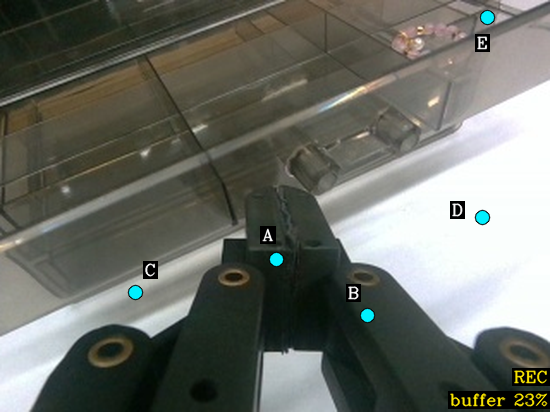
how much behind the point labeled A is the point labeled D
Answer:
The gap is 10.9 cm.
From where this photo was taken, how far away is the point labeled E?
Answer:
Somewhere near 17.2 cm.
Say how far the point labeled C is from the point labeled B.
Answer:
Estimated: 14.6 cm.
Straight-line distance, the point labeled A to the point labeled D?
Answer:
About 14.7 cm apart.
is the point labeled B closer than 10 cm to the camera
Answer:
yes
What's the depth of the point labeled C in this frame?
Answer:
It's 18.0 cm away.
